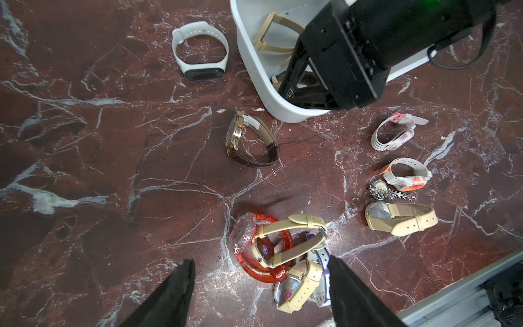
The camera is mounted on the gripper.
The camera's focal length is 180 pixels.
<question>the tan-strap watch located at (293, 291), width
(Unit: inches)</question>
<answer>Looks like 1.2 inches.</answer>
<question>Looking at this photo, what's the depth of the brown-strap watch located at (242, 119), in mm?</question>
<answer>It's 200 millimetres away.</answer>
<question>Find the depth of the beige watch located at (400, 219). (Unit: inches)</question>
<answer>8.1 inches from the camera.</answer>
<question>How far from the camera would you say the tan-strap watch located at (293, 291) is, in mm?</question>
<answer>About 205 millimetres.</answer>
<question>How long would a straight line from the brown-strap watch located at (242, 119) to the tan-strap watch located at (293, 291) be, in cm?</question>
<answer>About 18.7 centimetres.</answer>
